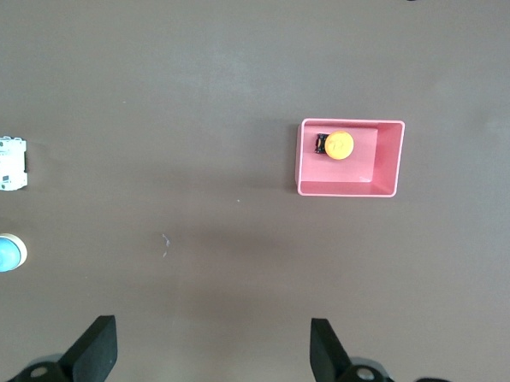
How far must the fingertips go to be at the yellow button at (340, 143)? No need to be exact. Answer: ~357 mm
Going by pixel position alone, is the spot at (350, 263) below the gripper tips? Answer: no
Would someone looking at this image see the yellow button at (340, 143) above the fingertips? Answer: yes
